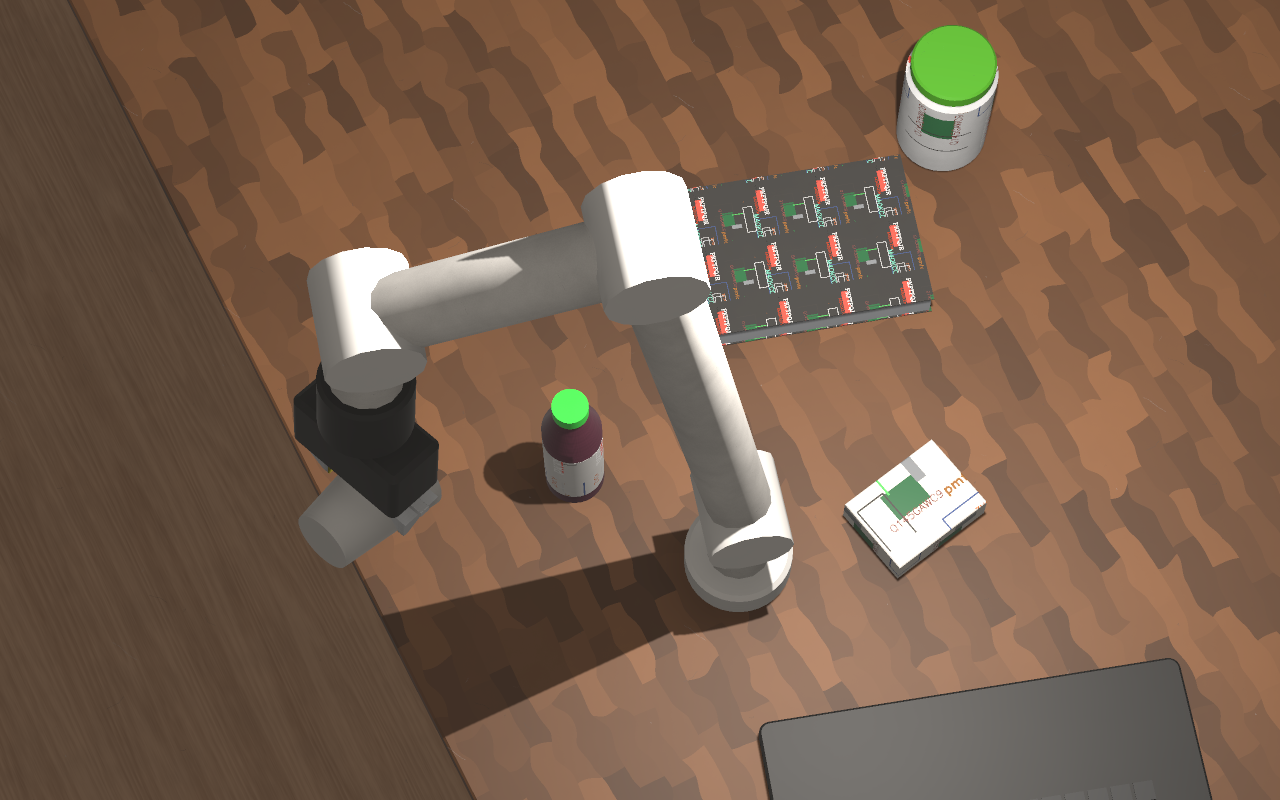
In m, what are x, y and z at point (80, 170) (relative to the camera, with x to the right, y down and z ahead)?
(-0.695, -0.285, 3.681)

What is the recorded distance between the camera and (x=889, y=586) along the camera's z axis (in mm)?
2488

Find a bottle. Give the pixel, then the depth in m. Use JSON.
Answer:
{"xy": [573, 447], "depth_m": 2.408}

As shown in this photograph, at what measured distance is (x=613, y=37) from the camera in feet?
8.814

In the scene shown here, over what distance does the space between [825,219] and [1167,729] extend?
1.741 feet

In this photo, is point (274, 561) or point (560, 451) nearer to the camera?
point (560, 451)

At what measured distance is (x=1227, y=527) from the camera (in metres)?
2.506

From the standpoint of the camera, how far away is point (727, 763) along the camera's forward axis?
2431 millimetres

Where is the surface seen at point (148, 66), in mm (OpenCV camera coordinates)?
(-444, -301, 2678)

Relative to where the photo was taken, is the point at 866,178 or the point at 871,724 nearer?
the point at 871,724

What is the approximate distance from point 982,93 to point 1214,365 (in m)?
0.312

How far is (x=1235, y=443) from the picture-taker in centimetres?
253.4

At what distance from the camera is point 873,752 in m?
2.422

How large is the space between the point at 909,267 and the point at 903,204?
0.199 feet

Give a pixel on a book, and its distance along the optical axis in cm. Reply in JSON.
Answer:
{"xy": [811, 250], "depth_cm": 257.6}

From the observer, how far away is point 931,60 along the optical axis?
2.523 meters

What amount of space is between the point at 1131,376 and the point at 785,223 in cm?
32.7

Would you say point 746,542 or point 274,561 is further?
point 274,561

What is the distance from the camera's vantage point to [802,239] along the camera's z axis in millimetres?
2580
